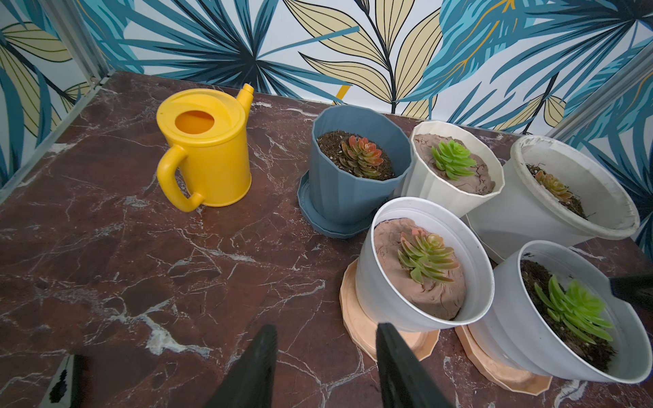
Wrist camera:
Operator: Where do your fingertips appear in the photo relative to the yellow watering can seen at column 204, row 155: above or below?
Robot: below
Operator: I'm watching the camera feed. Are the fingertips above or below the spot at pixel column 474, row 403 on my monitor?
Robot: above
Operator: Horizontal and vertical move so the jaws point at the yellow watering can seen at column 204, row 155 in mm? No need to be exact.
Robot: 140 mm left; 15 mm up
